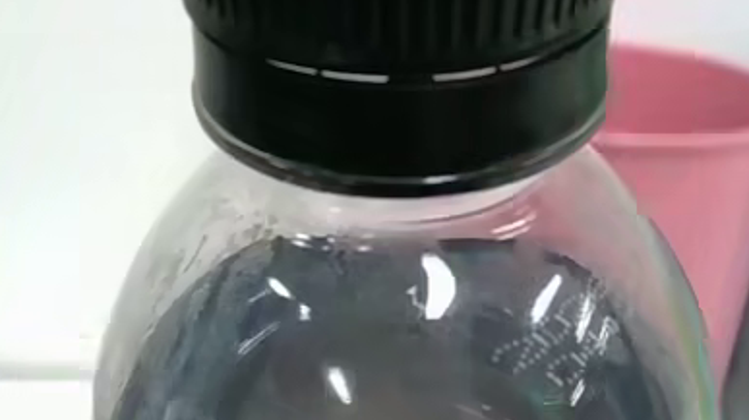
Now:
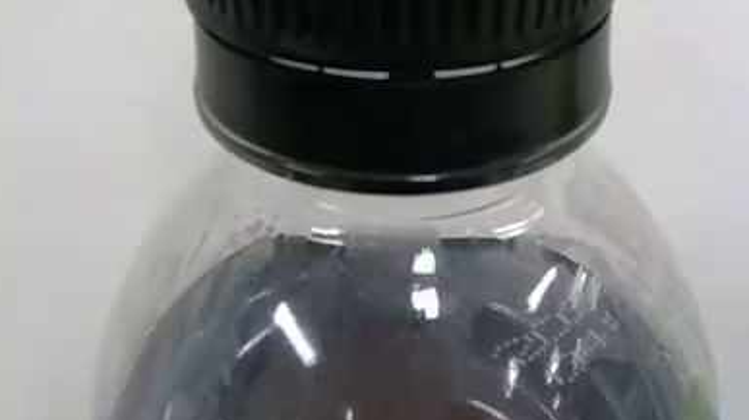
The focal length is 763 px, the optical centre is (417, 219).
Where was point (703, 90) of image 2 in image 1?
out of view
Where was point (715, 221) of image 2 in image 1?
out of view
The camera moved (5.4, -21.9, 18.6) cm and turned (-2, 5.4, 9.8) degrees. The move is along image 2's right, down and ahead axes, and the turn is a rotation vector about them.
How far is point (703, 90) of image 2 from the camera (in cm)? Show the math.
Same point in image 1: out of view, so can't triangulate
Estimated depth ≈ 19.6 cm
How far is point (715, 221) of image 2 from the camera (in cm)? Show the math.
Same point in image 1: out of view, so can't triangulate
Estimated depth ≈ 21.4 cm
